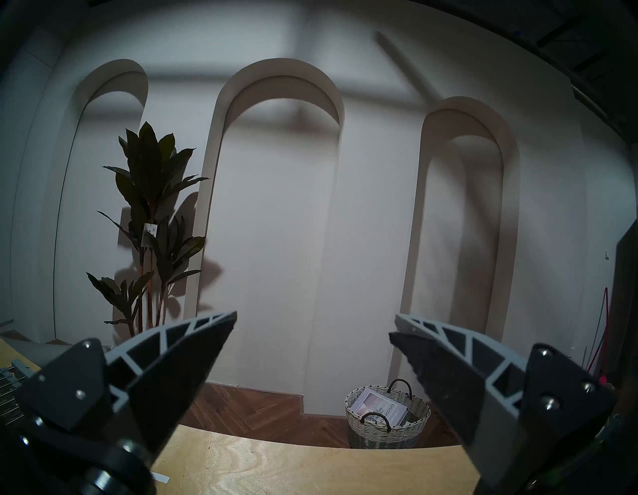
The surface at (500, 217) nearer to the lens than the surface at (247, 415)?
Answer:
Nope
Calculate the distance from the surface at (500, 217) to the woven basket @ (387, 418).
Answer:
About 1.61 meters
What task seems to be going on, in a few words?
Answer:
No clear task; gripper is open and empty
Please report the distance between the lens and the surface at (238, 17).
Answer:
About 1.38 meters
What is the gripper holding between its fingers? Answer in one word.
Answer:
Nothing
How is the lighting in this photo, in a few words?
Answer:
Dim, with shadows on the wall
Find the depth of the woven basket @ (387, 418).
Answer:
About 0.99 meters
